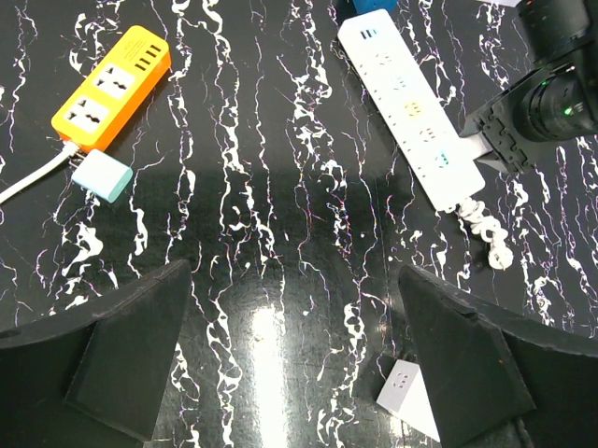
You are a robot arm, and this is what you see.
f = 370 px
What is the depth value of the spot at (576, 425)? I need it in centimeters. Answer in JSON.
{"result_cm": 6.0}

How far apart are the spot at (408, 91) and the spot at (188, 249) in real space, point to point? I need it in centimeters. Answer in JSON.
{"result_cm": 36.8}

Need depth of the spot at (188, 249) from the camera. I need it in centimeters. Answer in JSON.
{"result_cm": 41.8}

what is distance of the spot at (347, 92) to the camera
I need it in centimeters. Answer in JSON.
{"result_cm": 52.0}

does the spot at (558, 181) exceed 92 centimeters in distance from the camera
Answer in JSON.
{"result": false}

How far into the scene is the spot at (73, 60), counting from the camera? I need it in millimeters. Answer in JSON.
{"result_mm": 426}

